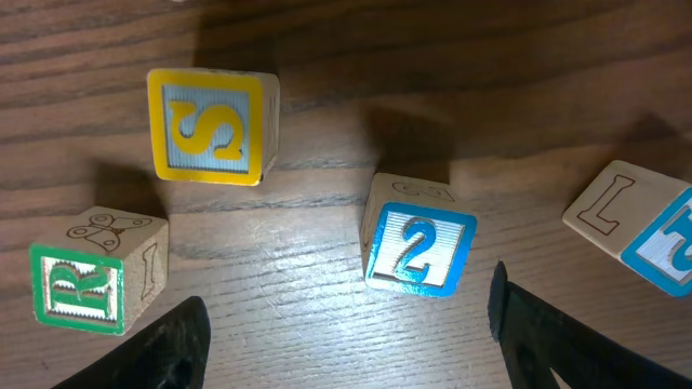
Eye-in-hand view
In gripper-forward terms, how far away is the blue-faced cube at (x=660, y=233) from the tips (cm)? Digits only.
2.0

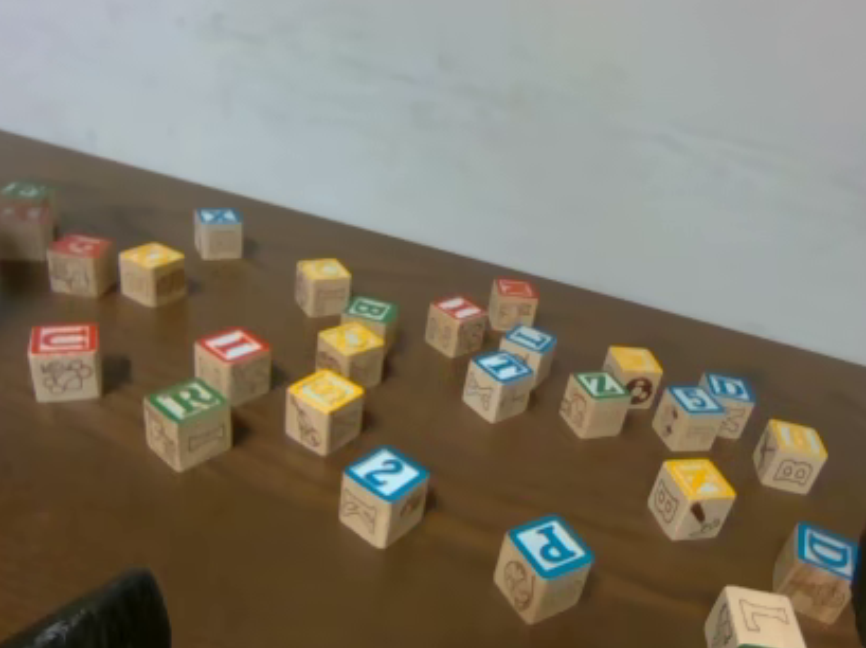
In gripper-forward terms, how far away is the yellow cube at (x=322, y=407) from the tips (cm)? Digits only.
24.0

